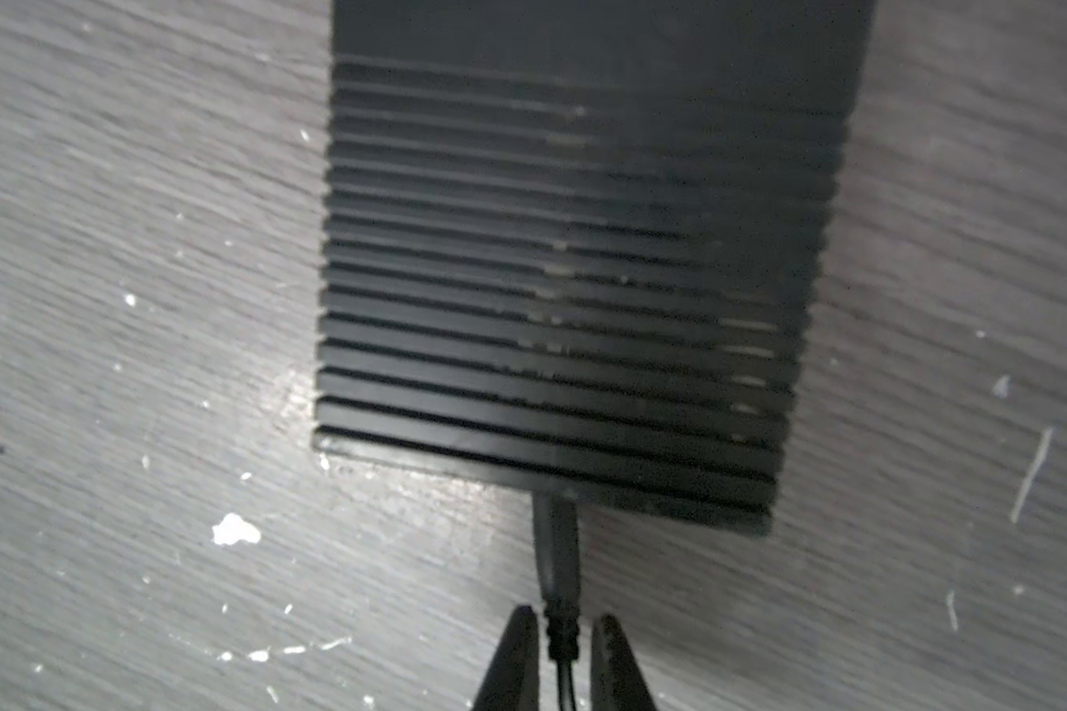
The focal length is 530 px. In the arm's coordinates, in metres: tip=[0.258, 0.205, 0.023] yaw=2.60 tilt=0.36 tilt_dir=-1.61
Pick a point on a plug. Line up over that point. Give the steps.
Plug: pixel (558, 545)
Where the gripper would land: (566, 629)
Error right in the image ≈ -0.002 m
Error up in the image ≈ 0.015 m
Image right, in the arm's axes = (cos(yaw), sin(yaw)) = (cos(2.60), sin(2.60)) = (-0.857, 0.516)
Image up, in the arm's axes = (-sin(yaw), cos(yaw)) = (-0.516, -0.857)
Move = error right × image right + error up × image up = -0.002 × (-0.857, 0.516) + 0.015 × (-0.516, -0.857) = (-0.006, -0.014) m
Goal = tip + move = (0.258, 0.205) + (-0.006, -0.014) = (0.252, 0.191) m
Length of the move = √((-0.006)² + (-0.014)²) = 0.015 m
Lined up before moving (within 0.02 m)? 0.015 < 0.02, so yes
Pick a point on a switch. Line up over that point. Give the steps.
Switch: pixel (581, 187)
Where the gripper would land: (566, 629)
Error right in the image ≈ 0.005 m
Error up in the image ≈ 0.072 m
Image right, in the arm's axes = (cos(yaw), sin(yaw)) = (cos(2.60), sin(2.60)) = (-0.857, 0.516)
Image up, in the arm's axes = (-sin(yaw), cos(yaw)) = (-0.516, -0.857)
Move = error right × image right + error up × image up = 0.005 × (-0.857, 0.516) + 0.072 × (-0.516, -0.857) = (-0.041, -0.059) m
Goal = tip + move = (0.258, 0.205) + (-0.041, -0.059) = (0.217, 0.146) m
Length of the move = √((-0.041)² + (-0.059)²) = 0.072 m
Lined up before moving (within 0.02 m)? 0.072 ≥ 0.02, so no
